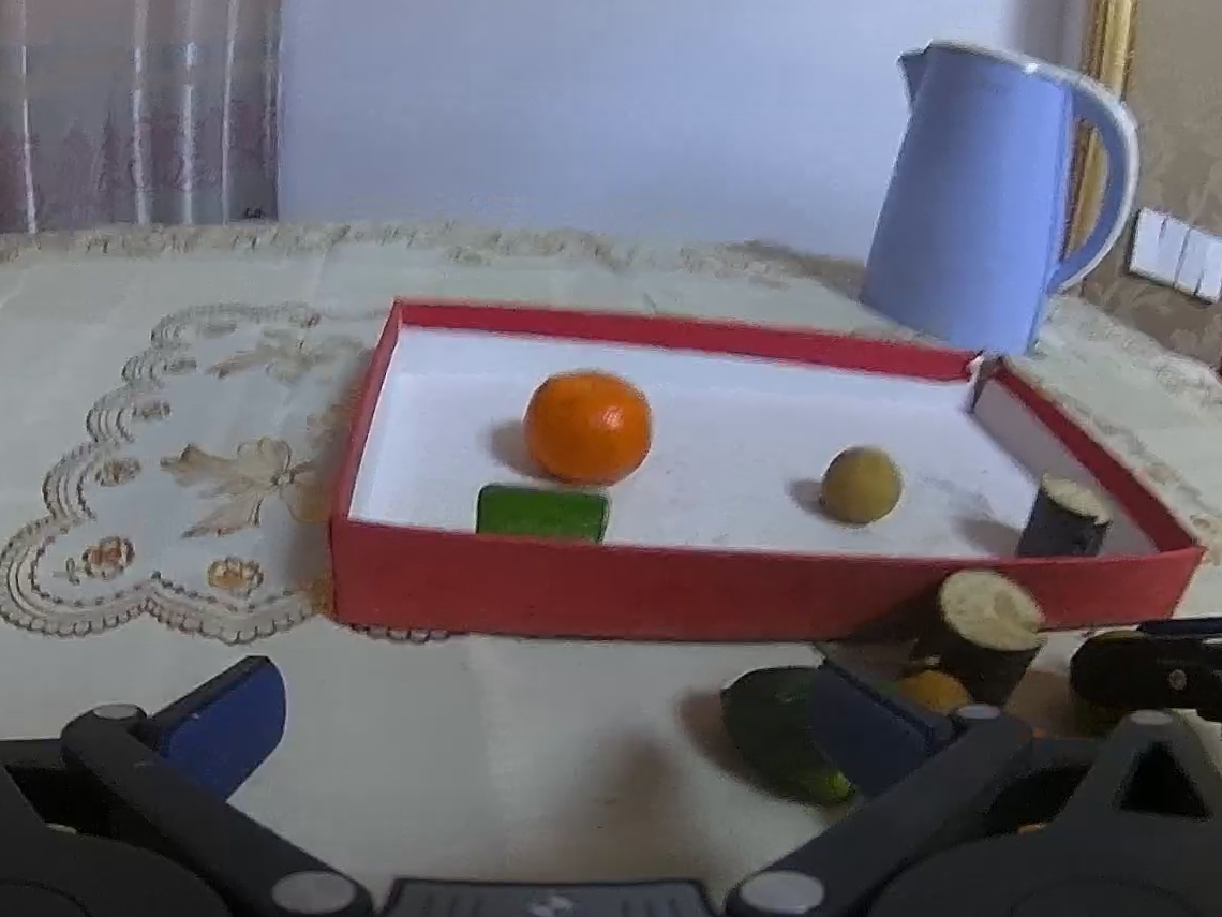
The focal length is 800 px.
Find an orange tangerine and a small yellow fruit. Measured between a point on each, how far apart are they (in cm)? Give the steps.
Orange tangerine: pixel (586, 422), depth ≈ 27.6 cm
Small yellow fruit: pixel (861, 484), depth ≈ 27.8 cm
Difference in the image plane ≈ 10.4 cm
Depth difference = 27.8 − 27.6 = 0.2 cm
Straight-line distance = √(difference in the image plane² + depth difference²) = √(10.4² + 0.2²) = 10.4 cm
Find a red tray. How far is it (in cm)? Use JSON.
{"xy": [724, 422], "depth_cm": 35.2}
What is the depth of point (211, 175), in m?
1.178
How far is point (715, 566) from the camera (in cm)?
20.4
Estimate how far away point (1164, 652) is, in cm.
15.1
